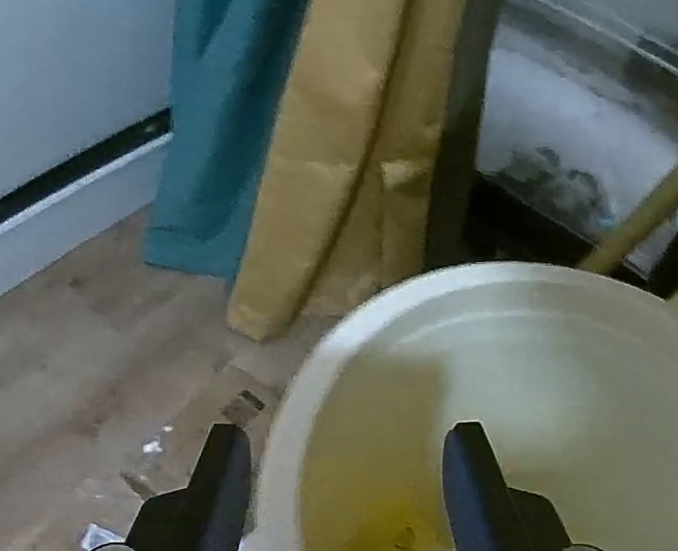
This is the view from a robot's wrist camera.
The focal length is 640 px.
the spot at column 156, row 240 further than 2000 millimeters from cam Nope.
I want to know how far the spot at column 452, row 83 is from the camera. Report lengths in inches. It's about 30.0 inches away.
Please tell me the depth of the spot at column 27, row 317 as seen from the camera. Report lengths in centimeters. It's 89.6 centimeters away.
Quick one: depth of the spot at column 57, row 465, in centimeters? 75.2 centimeters from the camera.
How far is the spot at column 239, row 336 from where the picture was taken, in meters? Maybe 0.958 meters.
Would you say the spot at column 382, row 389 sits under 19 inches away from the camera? Yep.
